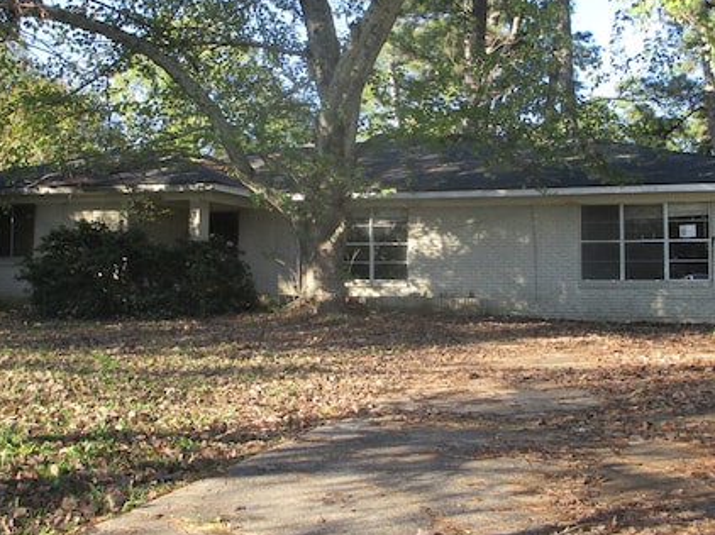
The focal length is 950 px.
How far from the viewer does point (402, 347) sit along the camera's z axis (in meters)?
12.9

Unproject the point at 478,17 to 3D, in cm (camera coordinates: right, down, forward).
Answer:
(357, -736, 2751)

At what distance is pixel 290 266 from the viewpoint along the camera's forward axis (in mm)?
20332

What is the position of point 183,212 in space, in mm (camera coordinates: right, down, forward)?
(-3988, -1269, 21727)

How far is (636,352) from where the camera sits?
12.6 m

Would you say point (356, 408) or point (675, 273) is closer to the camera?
point (356, 408)

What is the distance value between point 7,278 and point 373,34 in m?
10.8

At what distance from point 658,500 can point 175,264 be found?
1349 centimetres

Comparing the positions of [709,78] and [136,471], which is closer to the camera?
[136,471]

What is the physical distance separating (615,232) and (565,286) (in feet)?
4.69

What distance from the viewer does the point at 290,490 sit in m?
5.65

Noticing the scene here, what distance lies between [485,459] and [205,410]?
263cm

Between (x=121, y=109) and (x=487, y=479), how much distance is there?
1197 cm

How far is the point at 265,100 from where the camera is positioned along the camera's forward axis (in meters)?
16.3

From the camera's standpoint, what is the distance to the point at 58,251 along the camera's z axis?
58.0 feet

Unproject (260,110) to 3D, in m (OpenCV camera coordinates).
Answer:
(-1.62, -2.60, 15.60)

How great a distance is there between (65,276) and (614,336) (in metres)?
9.80

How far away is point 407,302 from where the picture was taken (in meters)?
19.5

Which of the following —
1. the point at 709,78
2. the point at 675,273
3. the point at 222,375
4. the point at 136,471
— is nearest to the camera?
the point at 136,471

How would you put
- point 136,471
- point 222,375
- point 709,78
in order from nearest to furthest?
point 136,471 → point 222,375 → point 709,78

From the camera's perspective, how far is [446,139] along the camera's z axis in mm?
15893

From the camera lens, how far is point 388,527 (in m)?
5.00
